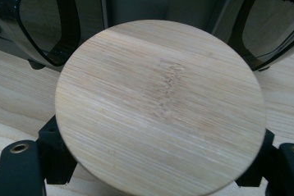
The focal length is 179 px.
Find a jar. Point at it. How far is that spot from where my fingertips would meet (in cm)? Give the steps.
Where the fingertips would meet: at (144, 108), depth ≈ 11.2 cm
Jar: at (159, 106), depth ≈ 6.5 cm
Ahead = object depth - fingertip depth = 6.5 - 11.2 = -4.7 cm
Right of the fingertips ≈ 0.2 cm
Down from the fingertips ≈ -0.3 cm
Straight-line distance = √(ahead² + right² + down²) = √((-4.7)² + 0.2² + (-0.3)²) = 4.7 cm
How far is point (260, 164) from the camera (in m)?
0.076
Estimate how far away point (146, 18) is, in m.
0.078
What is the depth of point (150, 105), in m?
0.065
